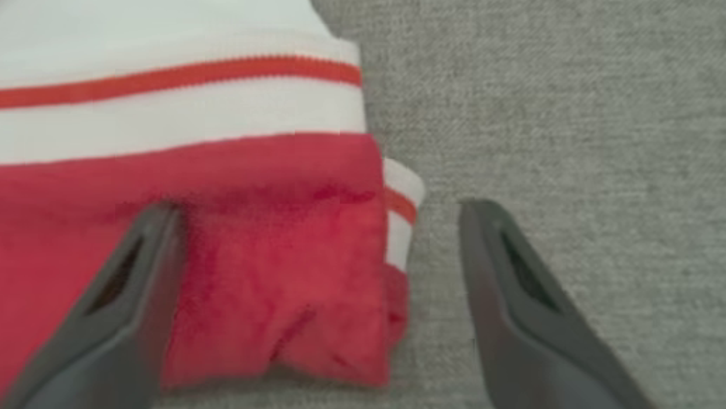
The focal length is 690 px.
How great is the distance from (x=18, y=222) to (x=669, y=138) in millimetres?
112

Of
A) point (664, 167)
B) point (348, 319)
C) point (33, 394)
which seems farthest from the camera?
point (664, 167)

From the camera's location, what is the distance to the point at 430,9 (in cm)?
14.2

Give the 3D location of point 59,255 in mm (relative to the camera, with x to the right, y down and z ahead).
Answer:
(-50, 8, 110)

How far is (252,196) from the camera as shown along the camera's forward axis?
104 mm

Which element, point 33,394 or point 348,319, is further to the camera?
point 348,319

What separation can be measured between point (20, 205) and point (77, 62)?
2.6 centimetres

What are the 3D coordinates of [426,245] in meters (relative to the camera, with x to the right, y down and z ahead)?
(0.010, 0.007, 0.118)

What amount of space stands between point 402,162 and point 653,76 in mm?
49

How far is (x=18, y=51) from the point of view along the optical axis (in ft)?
0.391

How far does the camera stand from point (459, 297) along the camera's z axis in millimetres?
113

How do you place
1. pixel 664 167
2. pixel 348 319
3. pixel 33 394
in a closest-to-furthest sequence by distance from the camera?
pixel 33 394, pixel 348 319, pixel 664 167

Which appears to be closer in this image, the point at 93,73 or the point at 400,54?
the point at 93,73

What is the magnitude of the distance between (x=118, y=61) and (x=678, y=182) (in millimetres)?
95

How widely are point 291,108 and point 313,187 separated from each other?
1.2 cm

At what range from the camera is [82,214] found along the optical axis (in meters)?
0.108

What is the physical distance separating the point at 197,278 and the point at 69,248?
0.023 m

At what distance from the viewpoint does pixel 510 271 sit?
94 mm

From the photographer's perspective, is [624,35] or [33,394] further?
[624,35]

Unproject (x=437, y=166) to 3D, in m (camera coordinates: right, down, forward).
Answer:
(0.013, -0.007, 0.125)

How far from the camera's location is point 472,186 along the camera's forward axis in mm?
122

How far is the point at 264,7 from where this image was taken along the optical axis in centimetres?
11.6

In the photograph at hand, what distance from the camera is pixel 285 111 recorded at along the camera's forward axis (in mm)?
102
